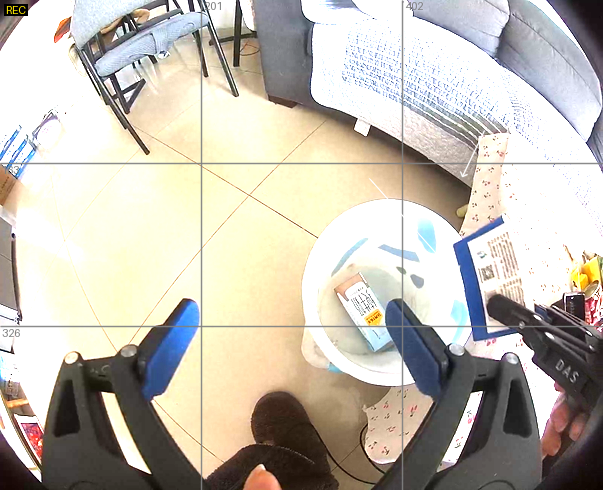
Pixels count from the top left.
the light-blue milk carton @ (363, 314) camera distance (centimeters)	31.3
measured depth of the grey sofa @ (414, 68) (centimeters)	36.6
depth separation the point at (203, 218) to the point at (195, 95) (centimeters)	29.7
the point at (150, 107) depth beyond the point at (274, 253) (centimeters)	36.0
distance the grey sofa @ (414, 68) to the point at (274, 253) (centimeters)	55.8
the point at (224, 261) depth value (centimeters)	54.0
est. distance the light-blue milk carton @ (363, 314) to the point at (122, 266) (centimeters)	64.5
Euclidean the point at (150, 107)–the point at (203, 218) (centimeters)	85.3
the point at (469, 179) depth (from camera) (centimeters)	48.4
